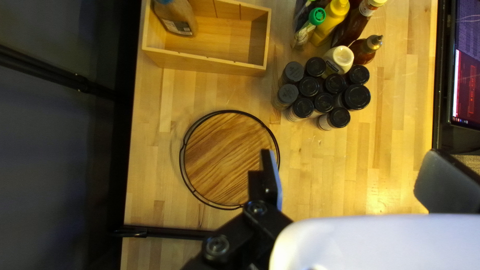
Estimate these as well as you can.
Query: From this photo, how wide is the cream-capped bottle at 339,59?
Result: 0.054 m.
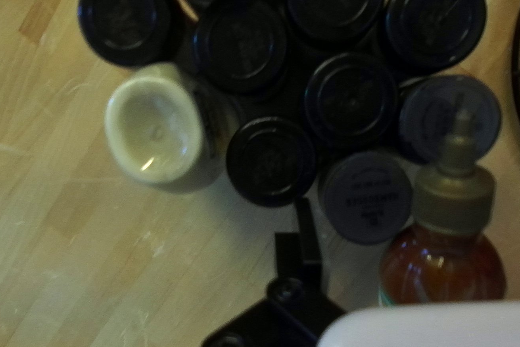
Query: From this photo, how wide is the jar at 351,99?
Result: 0.043 m.
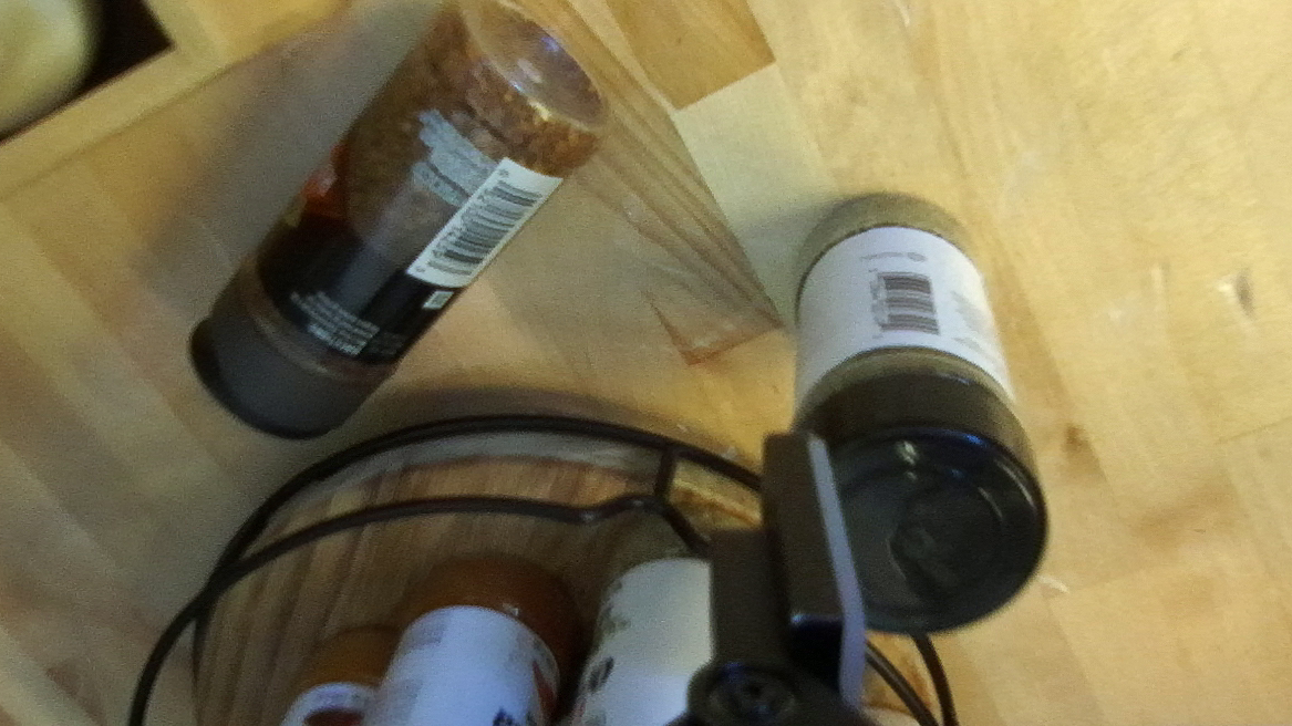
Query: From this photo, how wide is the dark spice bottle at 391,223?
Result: 0.040 m.
